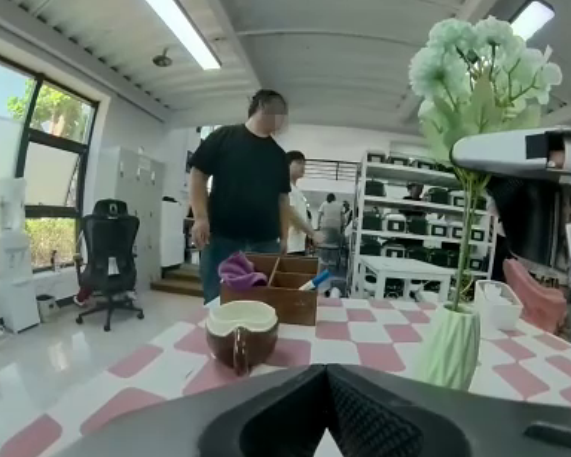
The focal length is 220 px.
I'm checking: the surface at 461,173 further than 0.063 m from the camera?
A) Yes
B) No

A) Yes

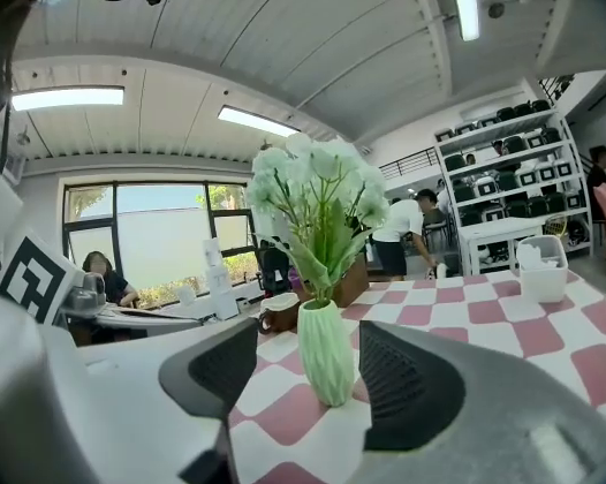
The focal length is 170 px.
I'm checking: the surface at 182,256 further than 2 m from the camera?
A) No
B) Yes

B) Yes

